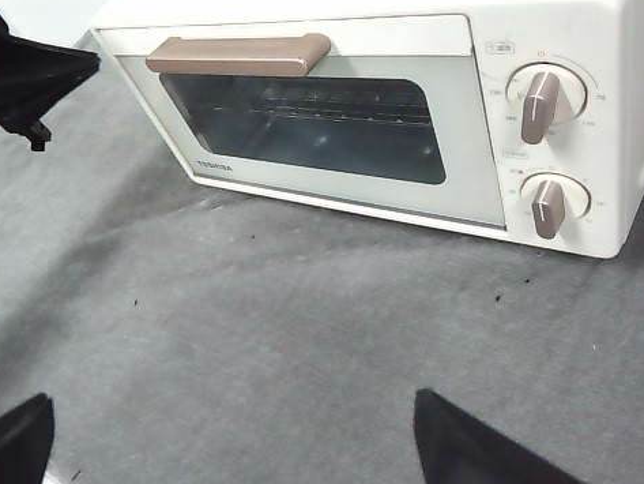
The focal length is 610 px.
Prompt: the oven near 549,6 relative to the jaws, all three axes please
I need it in millimeters. Leave out the unit. Positive means right and up and forward.
Response: (137, 80, 187)

